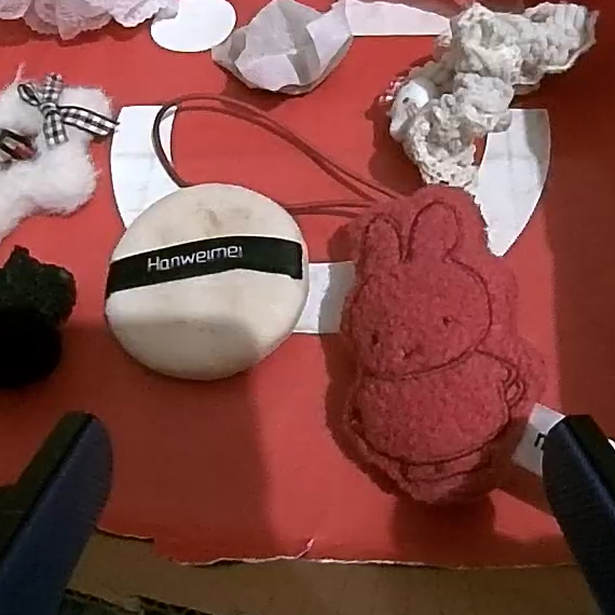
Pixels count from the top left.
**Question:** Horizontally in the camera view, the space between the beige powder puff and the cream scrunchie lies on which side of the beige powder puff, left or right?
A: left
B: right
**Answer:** B

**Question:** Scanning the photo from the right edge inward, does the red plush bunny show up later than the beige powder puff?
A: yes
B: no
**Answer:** B

